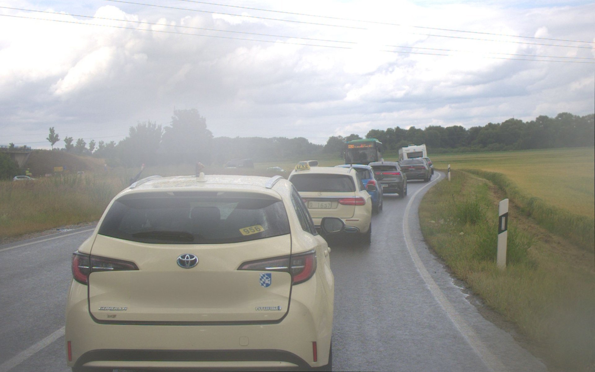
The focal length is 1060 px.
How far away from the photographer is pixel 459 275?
48.3 ft

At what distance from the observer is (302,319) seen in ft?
20.5

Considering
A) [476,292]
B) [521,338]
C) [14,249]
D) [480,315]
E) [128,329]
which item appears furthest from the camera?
[14,249]

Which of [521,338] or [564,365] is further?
[521,338]

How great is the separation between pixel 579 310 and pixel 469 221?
1476cm

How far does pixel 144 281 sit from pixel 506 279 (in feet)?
25.3

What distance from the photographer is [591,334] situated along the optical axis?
28.1 feet

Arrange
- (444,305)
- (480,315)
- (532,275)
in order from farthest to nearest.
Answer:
(532,275) > (444,305) > (480,315)

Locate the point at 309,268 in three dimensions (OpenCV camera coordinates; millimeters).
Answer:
(83, 515, 6365)

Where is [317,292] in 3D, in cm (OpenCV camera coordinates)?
(13, 65, 634)

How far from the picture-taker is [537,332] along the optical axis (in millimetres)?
9450

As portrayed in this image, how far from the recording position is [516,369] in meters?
8.15

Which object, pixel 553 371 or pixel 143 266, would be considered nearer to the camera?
pixel 143 266

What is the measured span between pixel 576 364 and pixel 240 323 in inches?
115

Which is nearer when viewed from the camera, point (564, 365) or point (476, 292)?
point (564, 365)

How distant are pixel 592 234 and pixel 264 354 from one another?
23.2m

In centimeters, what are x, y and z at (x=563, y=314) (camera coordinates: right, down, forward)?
(264, 129, 1049)

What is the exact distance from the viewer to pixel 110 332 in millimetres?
6200

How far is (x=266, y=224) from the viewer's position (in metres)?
7.08

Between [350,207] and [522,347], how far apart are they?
1014 cm

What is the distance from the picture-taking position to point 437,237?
21.2m

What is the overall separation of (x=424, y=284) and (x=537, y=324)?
406 cm

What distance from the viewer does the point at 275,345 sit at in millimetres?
6117
